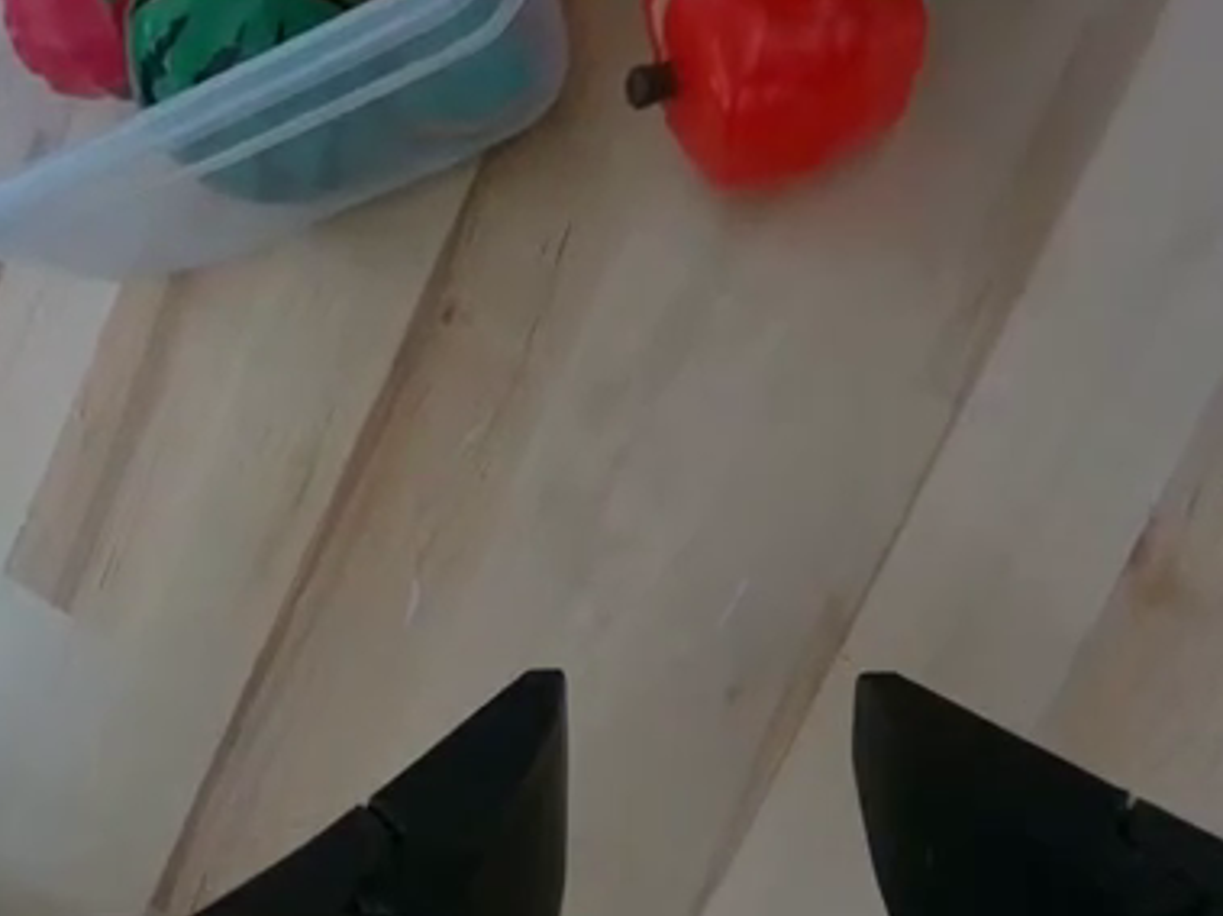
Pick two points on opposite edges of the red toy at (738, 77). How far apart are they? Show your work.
Real size ≈ 6.3 cm
Edges: (630, 77), (918, 77)
Apparent size = 918 - 630 = 288 px
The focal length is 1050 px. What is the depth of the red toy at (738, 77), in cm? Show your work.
Depth = focal length * real size / apparent size = 1050 * 6.3 / 288 = 23.0 cm
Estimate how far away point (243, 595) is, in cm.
29.4
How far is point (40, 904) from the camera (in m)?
0.311
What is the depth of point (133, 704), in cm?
30.3
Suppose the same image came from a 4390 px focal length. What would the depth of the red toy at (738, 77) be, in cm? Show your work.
Depth = focal length * real size / apparent size = 4390 * 6.3 / 288 = 96.0 cm
